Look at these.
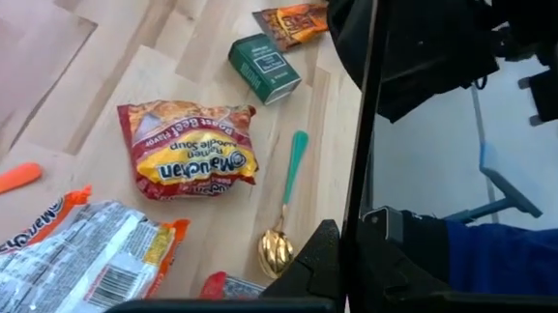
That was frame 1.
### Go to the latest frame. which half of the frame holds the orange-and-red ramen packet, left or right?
left

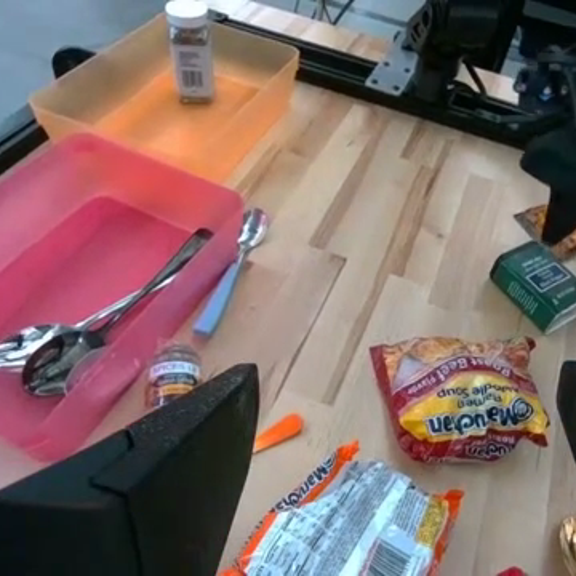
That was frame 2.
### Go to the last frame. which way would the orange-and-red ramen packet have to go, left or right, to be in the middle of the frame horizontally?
left

